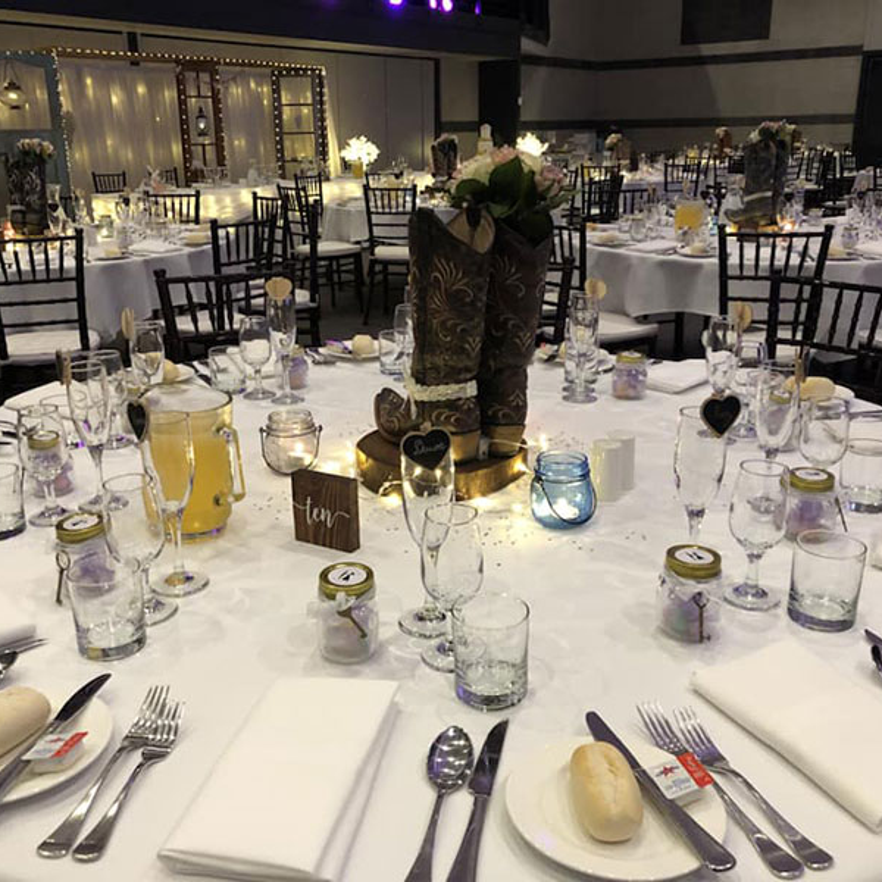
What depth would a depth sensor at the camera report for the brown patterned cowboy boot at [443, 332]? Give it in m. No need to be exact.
1.5
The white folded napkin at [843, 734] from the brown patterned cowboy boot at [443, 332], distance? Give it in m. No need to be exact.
0.7
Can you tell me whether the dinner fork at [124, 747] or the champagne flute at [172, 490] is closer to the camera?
dinner fork
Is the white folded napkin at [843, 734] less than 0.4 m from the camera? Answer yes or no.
No
